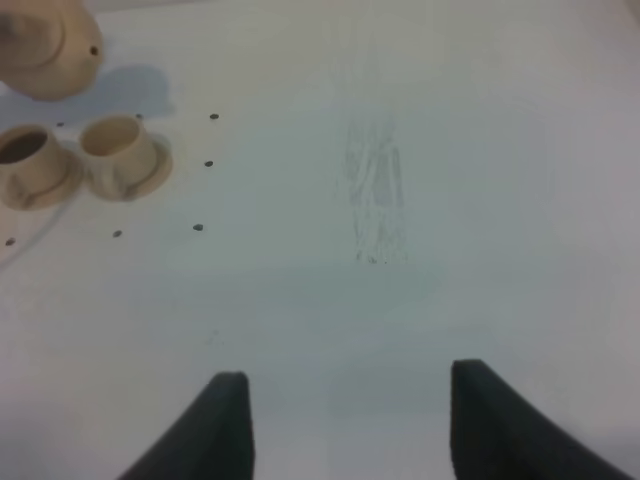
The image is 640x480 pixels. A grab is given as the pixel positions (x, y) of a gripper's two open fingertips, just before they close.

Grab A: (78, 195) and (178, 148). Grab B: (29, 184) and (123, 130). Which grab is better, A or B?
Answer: A

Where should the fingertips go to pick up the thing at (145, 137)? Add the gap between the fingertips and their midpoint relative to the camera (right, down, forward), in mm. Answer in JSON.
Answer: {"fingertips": [[77, 180], [166, 144]], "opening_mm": 77, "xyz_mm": [-162, -68, 503]}

